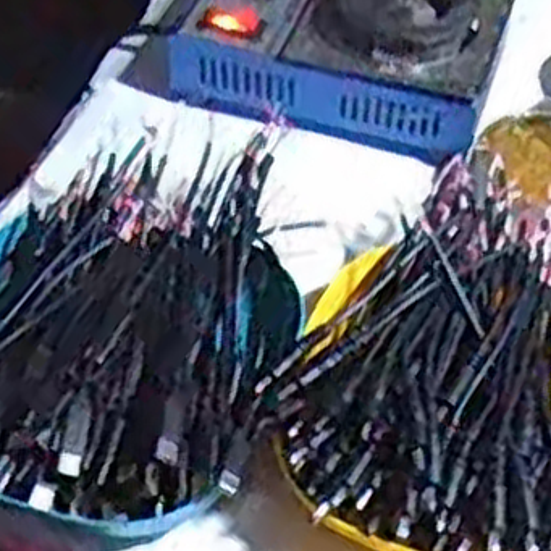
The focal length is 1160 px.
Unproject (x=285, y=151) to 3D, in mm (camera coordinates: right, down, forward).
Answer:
(4, -53, 492)

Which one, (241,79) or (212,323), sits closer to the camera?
(212,323)

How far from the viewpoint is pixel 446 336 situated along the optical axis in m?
0.423

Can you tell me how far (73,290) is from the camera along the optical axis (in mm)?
448

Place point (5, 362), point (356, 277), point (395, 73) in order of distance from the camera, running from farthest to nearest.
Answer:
point (395, 73) > point (356, 277) > point (5, 362)

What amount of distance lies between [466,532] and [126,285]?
160mm

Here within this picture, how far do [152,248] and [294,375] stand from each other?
85 mm

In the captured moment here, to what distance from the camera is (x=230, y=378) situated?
1.409 ft

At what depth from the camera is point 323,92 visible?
0.542 meters

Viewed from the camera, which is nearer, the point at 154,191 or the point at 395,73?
the point at 154,191

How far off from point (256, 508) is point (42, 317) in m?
0.106

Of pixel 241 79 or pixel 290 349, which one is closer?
pixel 290 349

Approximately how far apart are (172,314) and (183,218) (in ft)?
0.156

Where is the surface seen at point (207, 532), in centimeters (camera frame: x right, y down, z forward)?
(-2.4, 9.2, 42.1)

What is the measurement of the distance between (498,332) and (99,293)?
15.1 cm

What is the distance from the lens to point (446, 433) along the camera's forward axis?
39.4 centimetres

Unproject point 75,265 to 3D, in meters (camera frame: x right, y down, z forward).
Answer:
(-0.078, -0.004, 0.455)

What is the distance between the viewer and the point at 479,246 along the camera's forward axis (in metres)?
0.452

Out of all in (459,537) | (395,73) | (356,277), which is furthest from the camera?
(395,73)

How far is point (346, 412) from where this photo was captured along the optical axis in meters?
0.386

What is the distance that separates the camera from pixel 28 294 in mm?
446

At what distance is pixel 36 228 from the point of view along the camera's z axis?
18.66 inches

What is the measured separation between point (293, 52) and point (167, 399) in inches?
7.86
